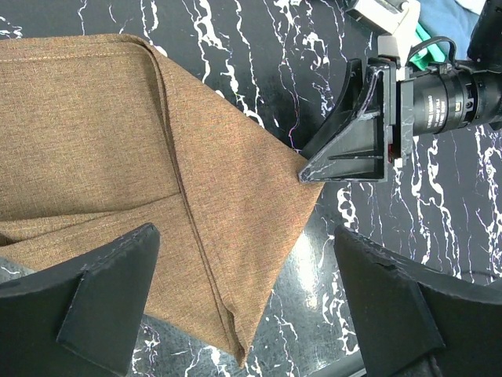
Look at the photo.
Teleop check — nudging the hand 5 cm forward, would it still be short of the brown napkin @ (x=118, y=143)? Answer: yes
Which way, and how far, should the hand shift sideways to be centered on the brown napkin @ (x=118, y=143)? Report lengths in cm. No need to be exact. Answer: left: 12
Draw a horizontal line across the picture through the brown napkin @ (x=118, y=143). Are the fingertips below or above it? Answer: below
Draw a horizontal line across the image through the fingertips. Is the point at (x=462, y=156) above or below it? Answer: above
